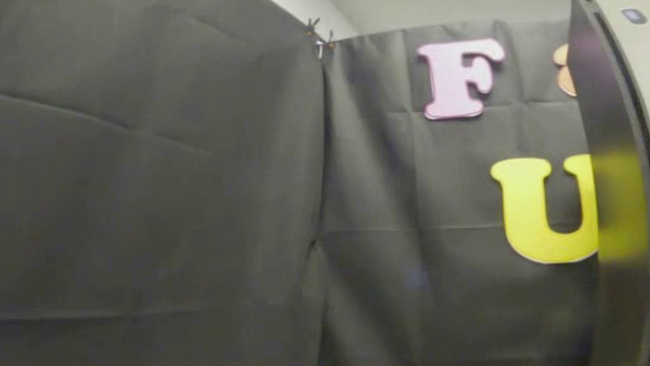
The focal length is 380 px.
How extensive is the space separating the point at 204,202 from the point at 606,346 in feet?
2.996

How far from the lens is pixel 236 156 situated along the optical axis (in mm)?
910

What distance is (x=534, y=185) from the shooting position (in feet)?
3.002

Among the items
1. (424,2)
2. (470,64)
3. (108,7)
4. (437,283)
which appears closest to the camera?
(108,7)

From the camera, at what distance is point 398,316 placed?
966 mm

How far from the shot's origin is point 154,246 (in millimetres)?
660

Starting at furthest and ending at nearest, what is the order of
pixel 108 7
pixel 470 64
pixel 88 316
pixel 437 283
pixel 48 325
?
pixel 470 64 > pixel 437 283 > pixel 108 7 > pixel 88 316 > pixel 48 325

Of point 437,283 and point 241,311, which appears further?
point 437,283

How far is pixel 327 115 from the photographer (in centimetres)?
127.7

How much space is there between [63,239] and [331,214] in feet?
2.512

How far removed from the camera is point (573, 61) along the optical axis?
0.685m

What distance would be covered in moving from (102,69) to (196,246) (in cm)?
46.4

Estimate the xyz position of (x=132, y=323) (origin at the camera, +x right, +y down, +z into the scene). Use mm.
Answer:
(-354, 281, 572)

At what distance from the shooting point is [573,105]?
94.2cm

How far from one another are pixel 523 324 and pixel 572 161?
0.523 m

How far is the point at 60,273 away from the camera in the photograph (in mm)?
477

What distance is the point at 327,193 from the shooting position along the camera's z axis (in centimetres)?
114.9

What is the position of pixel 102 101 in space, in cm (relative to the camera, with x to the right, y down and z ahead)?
(-41.5, -18.8, 60.2)

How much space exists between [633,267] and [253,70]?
1045 millimetres

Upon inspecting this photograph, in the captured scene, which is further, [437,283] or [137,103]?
[437,283]

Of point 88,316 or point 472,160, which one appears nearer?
point 88,316

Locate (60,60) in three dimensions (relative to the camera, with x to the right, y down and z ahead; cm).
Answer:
(-47.3, -27.2, 52.1)

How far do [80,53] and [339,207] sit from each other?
0.841 meters
